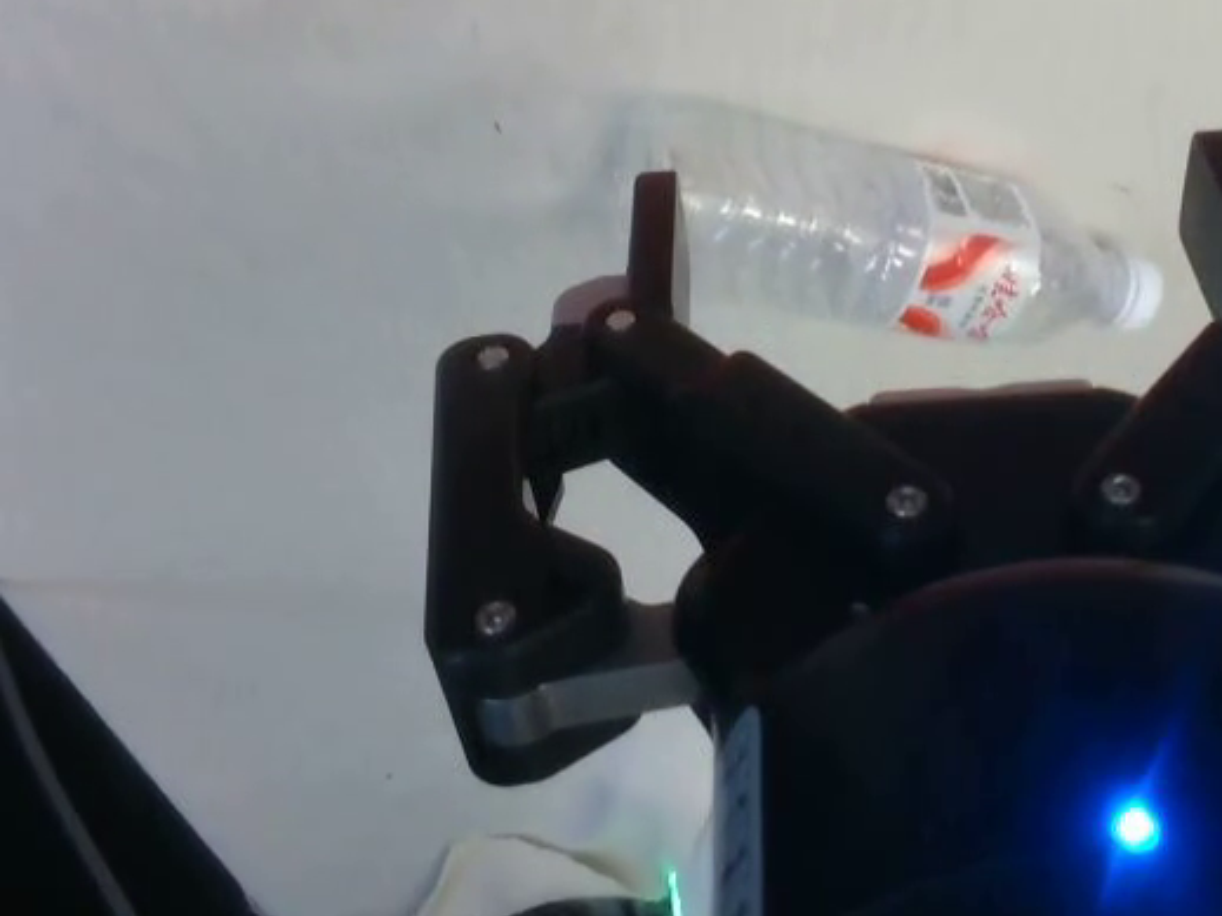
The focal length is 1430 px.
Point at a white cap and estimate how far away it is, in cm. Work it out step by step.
Position in the image: (1143, 279)
Opposite edges: (1133, 329), (1147, 262)
Size in pixels = sqrt((1147 - 1133)^2 + (329 - 262)^2) = 68 px
Physical size ≈ 2.8 cm
Depth = focal length * physical size / size in pixels = 1430 * 2.8 / 68 = 58.9 cm
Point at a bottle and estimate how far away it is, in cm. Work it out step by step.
Position in the image: (813, 224)
Opposite edges: (863, 324), (905, 155)
Size in pixels = sqrt((905 - 863)^2 + (324 - 155)^2) = 174 px
Physical size ≈ 6.7 cm
Depth = focal length * physical size / size in pixels = 1430 * 6.7 / 174 = 55.1 cm
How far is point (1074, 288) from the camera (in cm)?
56.6
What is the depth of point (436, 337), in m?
0.602
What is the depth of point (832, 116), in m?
0.551
